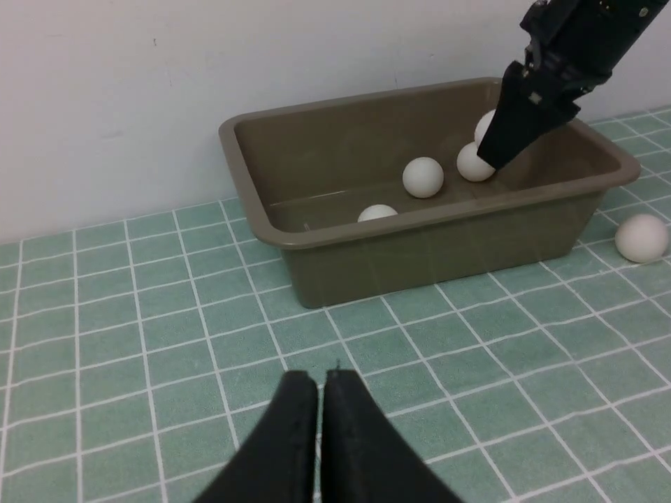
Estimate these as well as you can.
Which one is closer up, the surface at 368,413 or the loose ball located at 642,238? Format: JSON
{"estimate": "surface at 368,413"}
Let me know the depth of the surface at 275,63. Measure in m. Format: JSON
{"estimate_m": 0.590}
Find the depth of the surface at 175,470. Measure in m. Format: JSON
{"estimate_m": 0.381}
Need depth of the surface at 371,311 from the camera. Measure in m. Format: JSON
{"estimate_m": 0.498}
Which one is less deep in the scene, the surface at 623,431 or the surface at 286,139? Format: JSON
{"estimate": "surface at 623,431"}
